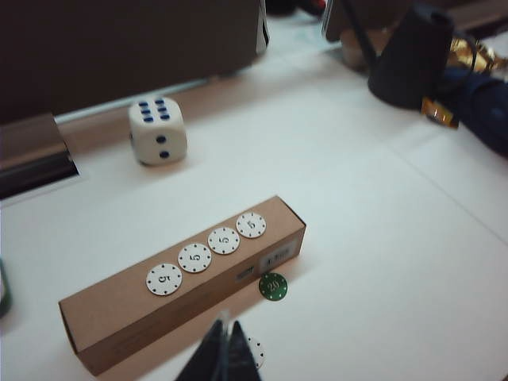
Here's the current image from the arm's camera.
If you compare the white chip at <164, 277> and the green chip at <272, 282>, the one nearest the gripper jaws is the white chip.
The approach depth from the fingertips to the rectangular box at <113, 317> is about 19.8 centimeters.
Measured sideways from the fingers, the position of the rectangular box at <113, 317> is 14.4 centimeters left.
